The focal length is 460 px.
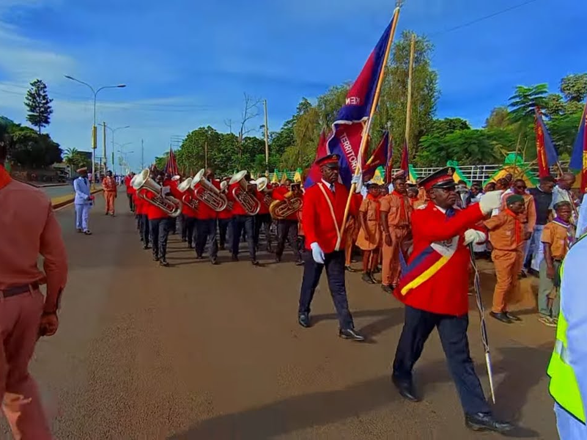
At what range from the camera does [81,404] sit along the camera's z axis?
319cm

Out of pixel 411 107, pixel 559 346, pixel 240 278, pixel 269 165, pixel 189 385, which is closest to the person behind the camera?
pixel 559 346

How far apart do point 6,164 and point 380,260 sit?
7.71 m

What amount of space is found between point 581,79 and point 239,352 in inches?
1354

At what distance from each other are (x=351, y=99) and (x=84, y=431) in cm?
437

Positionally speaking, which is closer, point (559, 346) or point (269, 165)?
point (559, 346)

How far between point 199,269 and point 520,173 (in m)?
8.18

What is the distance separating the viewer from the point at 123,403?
325 cm

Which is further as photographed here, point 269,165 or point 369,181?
point 269,165

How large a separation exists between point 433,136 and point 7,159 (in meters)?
23.7

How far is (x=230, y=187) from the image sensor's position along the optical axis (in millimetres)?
9105

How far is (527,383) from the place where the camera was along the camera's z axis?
3982 millimetres

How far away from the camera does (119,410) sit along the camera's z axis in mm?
3140

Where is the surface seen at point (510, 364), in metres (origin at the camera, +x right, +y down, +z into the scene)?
(2.01, 1.35, 4.40)

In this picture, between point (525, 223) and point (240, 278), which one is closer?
point (525, 223)

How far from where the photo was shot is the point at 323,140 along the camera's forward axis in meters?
7.57

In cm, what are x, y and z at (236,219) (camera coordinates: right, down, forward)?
(-115, -2, 914)

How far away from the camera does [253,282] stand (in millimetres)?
7291

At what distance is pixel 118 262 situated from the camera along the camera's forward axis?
8.40m

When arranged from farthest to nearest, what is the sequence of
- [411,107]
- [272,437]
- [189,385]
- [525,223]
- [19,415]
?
[411,107], [525,223], [189,385], [272,437], [19,415]

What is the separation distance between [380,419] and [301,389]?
66 cm

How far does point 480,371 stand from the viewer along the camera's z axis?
417 centimetres

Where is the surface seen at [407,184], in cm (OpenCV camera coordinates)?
(198, -61, 814)
